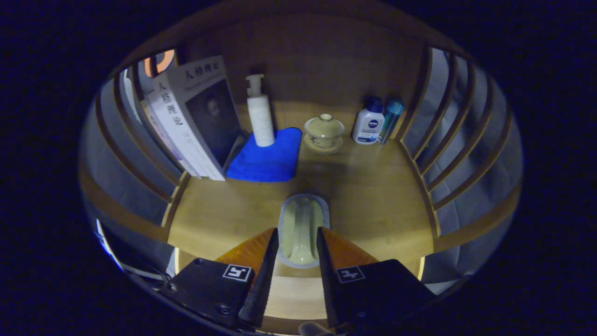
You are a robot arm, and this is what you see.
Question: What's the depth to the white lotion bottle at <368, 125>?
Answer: 28 cm

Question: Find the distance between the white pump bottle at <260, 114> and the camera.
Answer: 27 cm

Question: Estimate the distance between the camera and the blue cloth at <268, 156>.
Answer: 29 cm

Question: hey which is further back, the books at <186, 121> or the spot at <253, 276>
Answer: the books at <186, 121>

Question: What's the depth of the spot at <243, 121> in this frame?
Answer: 33 cm

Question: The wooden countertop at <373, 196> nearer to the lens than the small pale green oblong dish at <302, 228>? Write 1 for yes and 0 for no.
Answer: 0

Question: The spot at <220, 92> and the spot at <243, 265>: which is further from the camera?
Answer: the spot at <220, 92>

